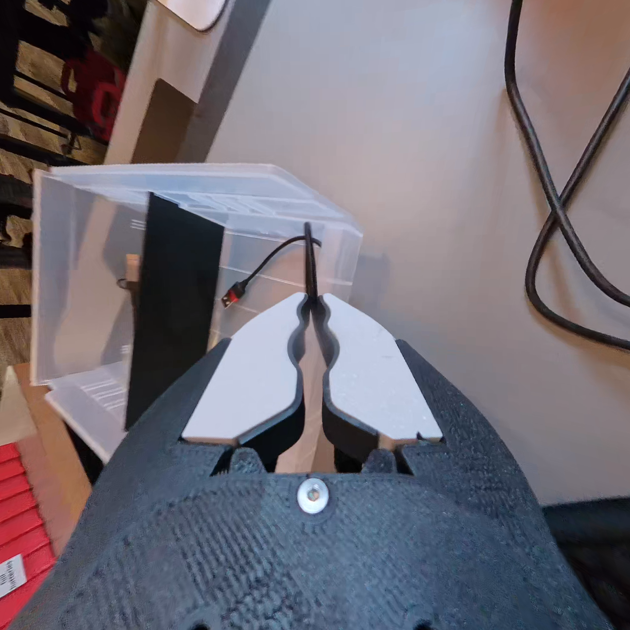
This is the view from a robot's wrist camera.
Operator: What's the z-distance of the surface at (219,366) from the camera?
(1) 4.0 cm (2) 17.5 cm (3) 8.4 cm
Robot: 3
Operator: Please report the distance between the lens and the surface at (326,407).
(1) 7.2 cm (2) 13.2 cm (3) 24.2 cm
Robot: 1
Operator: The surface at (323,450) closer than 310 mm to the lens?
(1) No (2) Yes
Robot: 2
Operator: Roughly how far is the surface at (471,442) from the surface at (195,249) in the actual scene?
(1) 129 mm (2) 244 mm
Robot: 2
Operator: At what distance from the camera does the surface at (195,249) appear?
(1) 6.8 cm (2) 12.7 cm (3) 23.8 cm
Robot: 3
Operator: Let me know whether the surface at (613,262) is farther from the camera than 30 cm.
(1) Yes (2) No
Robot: 2
